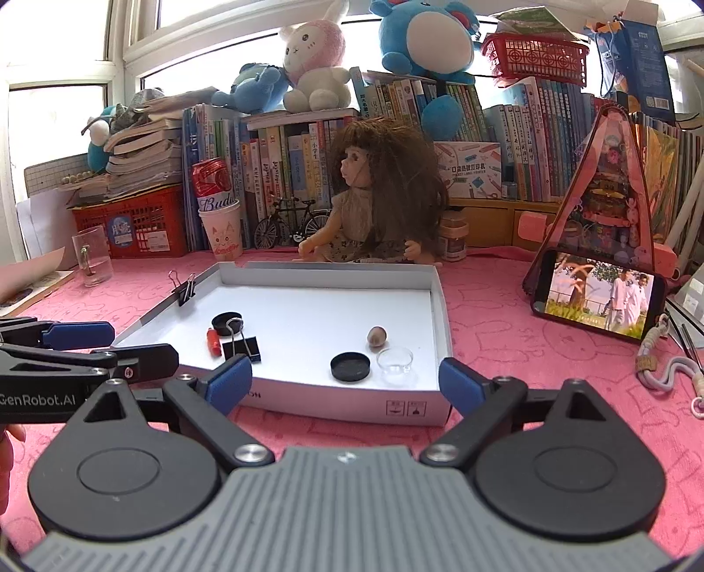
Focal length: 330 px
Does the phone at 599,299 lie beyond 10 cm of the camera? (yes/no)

Yes

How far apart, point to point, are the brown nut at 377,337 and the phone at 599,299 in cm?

About 25.3 cm

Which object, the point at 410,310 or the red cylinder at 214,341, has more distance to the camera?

The point at 410,310

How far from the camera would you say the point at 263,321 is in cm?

About 35.4 cm

